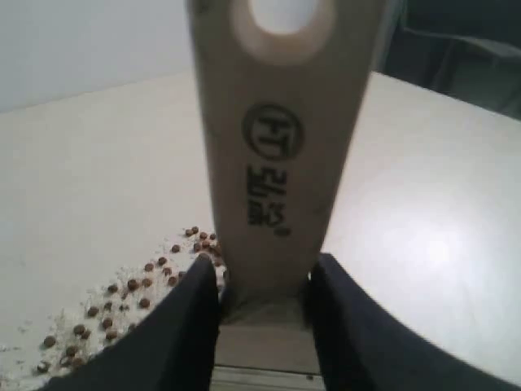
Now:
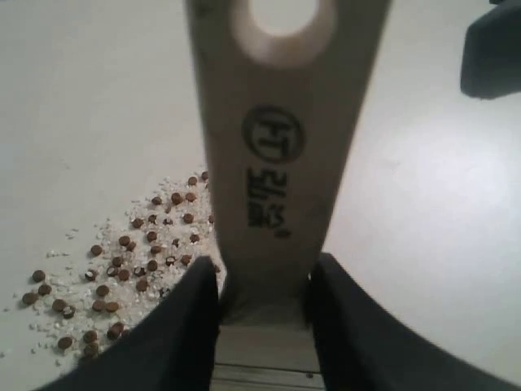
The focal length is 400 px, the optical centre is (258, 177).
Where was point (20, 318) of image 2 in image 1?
out of view
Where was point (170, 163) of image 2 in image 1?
[127, 253]
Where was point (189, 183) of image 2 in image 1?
[145, 271]
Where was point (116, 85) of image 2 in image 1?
[75, 187]
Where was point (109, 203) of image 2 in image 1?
[64, 296]
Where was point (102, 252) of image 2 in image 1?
[55, 345]
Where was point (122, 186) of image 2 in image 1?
[78, 278]
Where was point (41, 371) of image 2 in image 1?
out of view
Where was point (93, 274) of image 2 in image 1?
[44, 368]
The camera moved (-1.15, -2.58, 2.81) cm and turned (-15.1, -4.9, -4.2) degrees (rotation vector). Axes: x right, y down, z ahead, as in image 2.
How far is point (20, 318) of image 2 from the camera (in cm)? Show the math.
Same point in image 1: out of view, so can't triangulate
Depth ≈ 26.2 cm
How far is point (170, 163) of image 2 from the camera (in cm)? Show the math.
Same point in image 1: (127, 253)
Lens distortion: small
Without the rotation = (127, 253) rotated by (15.1, 4.9, 4.2) degrees = (164, 138)
Disparity in y = 138 - 163 = -25 px
Pixels from centre = 138 - 177 = -39 px
Depth = (focal length * move down - pixels from centre * move ahead) / disparity = (400 * (-2.58) - (-39) * 2.81) / (-25) = (-1032 - (-109.59)) / (-25) = -922.41 / (-25) = 36.9 cm
